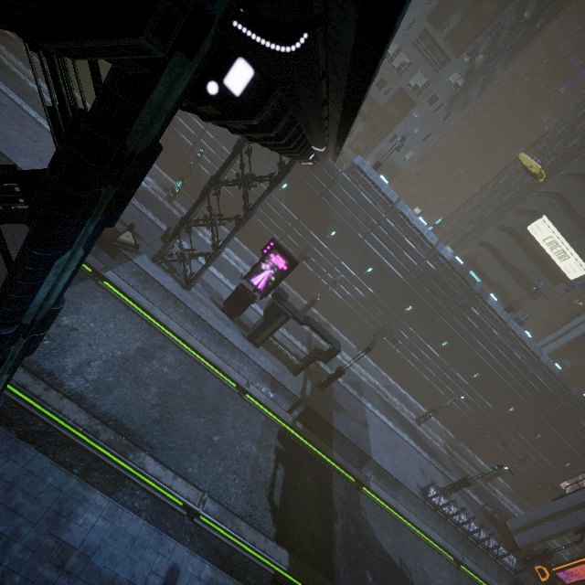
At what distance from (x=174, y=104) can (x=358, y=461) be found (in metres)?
22.5

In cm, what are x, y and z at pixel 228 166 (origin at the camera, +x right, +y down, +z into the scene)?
(-349, -680, 1584)

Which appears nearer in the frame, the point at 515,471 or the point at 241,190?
the point at 241,190

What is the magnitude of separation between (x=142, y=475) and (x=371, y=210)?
26.3 m

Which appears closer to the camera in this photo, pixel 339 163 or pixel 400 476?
pixel 400 476

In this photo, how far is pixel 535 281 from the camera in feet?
132

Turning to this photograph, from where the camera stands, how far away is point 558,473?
122 ft

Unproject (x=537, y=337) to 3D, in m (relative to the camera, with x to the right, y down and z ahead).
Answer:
(40.88, 7.54, 48.72)

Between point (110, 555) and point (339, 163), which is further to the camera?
point (339, 163)

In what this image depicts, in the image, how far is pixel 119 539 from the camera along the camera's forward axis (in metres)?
8.39

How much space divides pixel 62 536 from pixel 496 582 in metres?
29.2

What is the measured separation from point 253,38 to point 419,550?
26523mm

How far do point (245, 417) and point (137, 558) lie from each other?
8.18 meters

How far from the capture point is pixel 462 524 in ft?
71.5

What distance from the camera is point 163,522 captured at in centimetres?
1008

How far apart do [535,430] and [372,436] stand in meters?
27.1

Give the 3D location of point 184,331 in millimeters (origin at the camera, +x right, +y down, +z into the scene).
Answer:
(-6110, 2191, 16500)

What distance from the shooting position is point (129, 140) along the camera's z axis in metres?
3.03

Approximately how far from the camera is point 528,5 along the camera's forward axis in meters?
32.0

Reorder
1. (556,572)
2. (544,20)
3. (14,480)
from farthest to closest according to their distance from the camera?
1. (544,20)
2. (556,572)
3. (14,480)

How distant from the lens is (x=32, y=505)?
7668mm

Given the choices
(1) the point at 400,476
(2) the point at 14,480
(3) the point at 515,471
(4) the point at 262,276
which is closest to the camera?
(2) the point at 14,480

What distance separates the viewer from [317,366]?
78.6 ft
